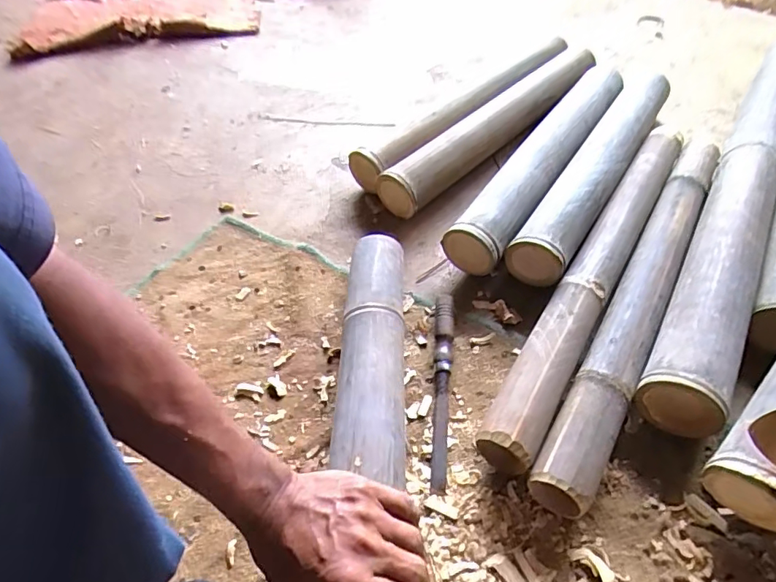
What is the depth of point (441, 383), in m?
0.566
